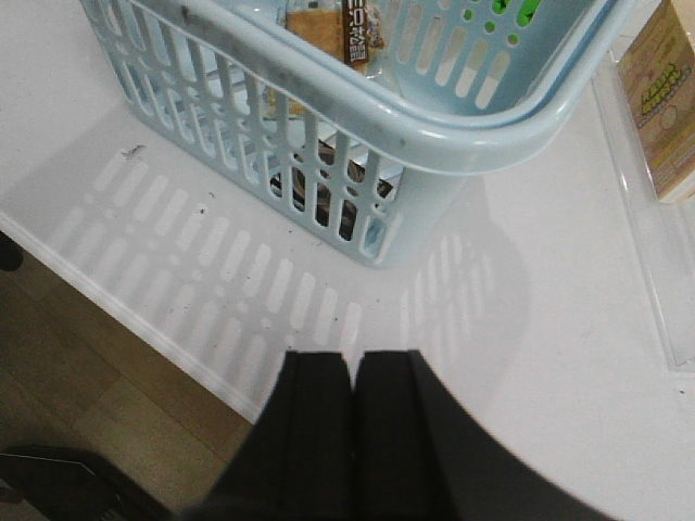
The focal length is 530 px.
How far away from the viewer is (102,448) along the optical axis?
1016 mm

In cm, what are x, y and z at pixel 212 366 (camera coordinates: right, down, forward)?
(-8.4, 7.5, 34.0)

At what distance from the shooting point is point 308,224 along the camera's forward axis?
14.77 inches

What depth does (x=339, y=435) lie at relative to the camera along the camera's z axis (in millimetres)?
84

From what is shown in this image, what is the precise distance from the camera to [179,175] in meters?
0.40

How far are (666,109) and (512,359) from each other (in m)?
0.25

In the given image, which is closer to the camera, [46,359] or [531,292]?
[531,292]

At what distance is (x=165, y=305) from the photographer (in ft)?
1.17

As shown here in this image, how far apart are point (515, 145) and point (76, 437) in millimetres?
1067

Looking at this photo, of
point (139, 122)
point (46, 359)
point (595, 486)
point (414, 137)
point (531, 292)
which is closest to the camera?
point (414, 137)

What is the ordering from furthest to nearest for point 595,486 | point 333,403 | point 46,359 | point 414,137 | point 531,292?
point 46,359
point 531,292
point 595,486
point 414,137
point 333,403

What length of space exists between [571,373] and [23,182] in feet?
1.33

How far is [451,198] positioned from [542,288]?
5.82 inches

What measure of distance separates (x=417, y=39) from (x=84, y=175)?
273 mm

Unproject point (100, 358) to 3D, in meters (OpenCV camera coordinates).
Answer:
(-0.494, 0.225, 1.092)

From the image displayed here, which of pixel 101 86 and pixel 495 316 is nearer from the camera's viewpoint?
pixel 495 316

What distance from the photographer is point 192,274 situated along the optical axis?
0.37 metres

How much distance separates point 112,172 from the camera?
1.306 ft

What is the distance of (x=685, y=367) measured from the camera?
0.38m

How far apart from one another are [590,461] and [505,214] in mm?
183

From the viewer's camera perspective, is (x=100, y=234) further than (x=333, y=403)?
Yes

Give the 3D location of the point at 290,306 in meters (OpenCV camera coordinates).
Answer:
(-0.037, 0.040, 0.365)

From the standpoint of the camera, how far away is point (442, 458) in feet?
0.25
